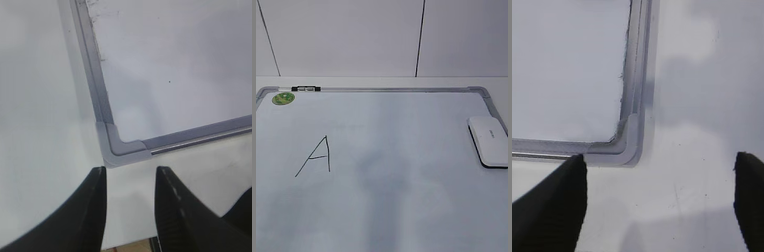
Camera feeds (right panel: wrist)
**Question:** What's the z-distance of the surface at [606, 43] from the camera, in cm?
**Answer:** 30.9 cm

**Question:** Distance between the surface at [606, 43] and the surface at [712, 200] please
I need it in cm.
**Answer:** 18.5 cm

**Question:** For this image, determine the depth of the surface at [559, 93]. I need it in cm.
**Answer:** 29.8 cm

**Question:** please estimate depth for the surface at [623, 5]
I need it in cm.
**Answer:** 32.1 cm

